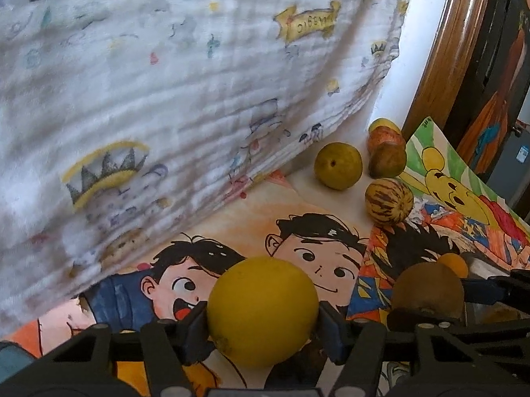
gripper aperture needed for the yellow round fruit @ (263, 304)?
5.0 cm
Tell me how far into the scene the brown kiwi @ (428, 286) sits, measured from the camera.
18.0 cm
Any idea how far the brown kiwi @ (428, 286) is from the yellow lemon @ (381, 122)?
39.9 cm
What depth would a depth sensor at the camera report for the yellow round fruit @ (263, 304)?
12.2 cm
